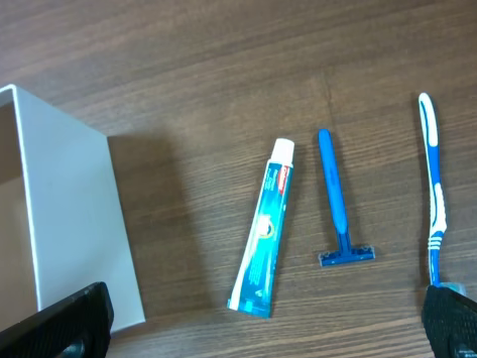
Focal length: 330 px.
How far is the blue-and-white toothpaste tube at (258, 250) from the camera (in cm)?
26.8
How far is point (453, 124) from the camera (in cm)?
27.4
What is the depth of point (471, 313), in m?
0.075
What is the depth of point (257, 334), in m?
0.260
